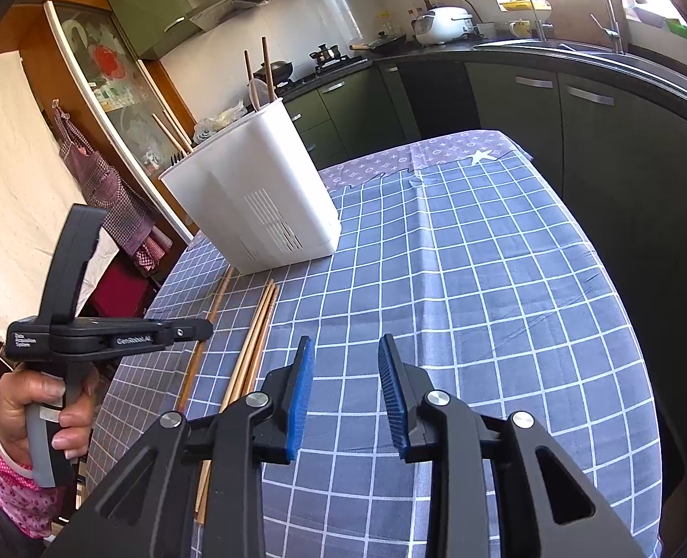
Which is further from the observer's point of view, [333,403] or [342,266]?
[342,266]

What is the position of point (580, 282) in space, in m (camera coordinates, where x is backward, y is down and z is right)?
(-0.155, 0.003, 0.173)

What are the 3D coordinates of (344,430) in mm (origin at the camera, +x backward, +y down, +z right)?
(-165, 97, 1)

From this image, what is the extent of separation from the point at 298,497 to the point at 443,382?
11.9 centimetres

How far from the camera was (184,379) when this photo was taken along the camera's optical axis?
254 millimetres

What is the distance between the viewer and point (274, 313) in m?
0.267

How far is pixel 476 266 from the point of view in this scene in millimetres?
209

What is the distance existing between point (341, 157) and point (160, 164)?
1.104 m

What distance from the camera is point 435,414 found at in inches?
2.80

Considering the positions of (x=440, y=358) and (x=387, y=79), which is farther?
(x=387, y=79)

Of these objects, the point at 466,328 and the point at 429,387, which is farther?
the point at 466,328

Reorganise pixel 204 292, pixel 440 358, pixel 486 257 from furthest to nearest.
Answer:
pixel 204 292 > pixel 486 257 > pixel 440 358

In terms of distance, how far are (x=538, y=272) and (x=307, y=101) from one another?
1.669m

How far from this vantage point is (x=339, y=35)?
1558mm

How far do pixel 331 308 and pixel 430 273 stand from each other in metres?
0.088

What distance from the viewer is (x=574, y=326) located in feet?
0.458

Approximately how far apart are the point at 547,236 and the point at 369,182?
0.780 ft

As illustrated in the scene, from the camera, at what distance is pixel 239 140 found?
199mm

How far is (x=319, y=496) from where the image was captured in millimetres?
137

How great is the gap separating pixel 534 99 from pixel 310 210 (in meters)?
0.717

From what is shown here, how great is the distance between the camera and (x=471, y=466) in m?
0.051

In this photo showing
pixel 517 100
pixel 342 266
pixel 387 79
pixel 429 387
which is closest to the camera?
pixel 429 387

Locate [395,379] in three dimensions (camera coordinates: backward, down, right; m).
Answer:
(-0.090, 0.033, 0.017)
